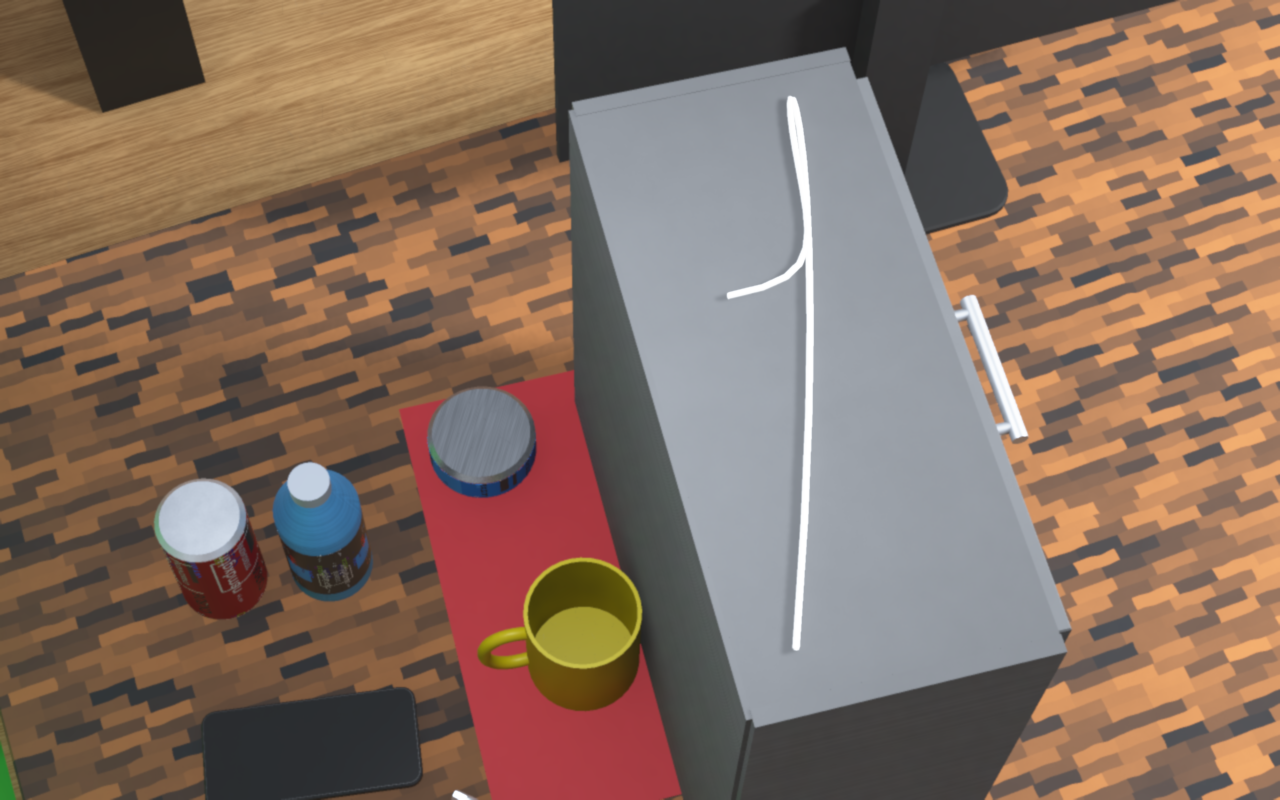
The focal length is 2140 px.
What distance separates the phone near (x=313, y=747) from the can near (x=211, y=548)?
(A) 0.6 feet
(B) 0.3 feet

A

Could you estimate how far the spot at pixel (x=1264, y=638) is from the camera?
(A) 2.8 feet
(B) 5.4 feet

B

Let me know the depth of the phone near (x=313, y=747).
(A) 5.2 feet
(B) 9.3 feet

A

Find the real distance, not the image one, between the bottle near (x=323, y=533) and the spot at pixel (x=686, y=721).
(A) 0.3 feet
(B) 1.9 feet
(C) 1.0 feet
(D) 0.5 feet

C

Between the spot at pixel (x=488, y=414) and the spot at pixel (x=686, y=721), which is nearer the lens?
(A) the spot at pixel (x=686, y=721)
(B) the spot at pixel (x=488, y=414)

A

